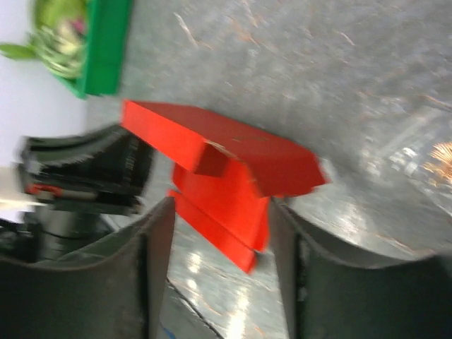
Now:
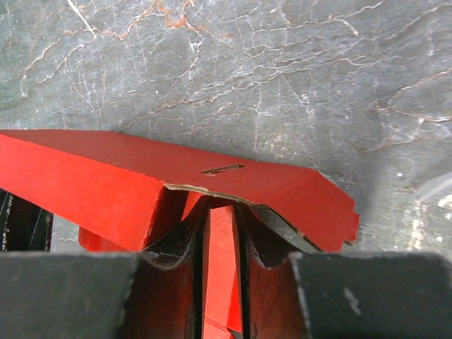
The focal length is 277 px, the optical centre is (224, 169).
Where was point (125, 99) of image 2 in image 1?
[210, 88]
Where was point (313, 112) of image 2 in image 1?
[320, 96]
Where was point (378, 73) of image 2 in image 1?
[361, 69]
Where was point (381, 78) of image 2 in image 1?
[363, 72]
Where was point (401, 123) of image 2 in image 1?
[373, 103]
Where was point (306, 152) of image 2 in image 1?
[313, 123]
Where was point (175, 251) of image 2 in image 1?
on the gripper
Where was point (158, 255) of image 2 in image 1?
on the gripper
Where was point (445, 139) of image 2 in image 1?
[399, 113]
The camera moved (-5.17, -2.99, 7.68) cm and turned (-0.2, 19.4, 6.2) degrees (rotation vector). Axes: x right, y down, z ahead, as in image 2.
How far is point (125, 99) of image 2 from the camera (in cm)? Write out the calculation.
Same point in image 1: (210, 88)
Lens distortion: small
With the camera's turn undone = (210, 88) rotated by (0.2, -19.4, -6.2) degrees = (101, 88)
Disparity in x = 101 - 125 = -24 px
Pixels from centre = 101 - 224 = -123 px
Depth = (focal length * move right - pixels from centre * move ahead) / disparity = (277 * (-5.17) - (-123) * 7.68) / (-24) = (-1432.09 - (-944.64)) / (-24) = -487.45 / (-24) = 20.3 cm
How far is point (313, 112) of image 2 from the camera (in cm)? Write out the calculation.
Same point in image 1: (320, 96)
Lens distortion: small
With the camera's turn undone = (320, 96) rotated by (0.2, -19.4, -6.2) degrees = (215, 94)
Disparity in x = 215 - 313 = -98 px
Pixels from centre = 215 - 224 = -9 px
Depth = (focal length * move right - pixels from centre * move ahead) / disparity = (277 * (-5.17) - (-9) * 7.68) / (-98) = (-1432.09 - (-69.12)) / (-98) = -1362.97 / (-98) = 13.9 cm
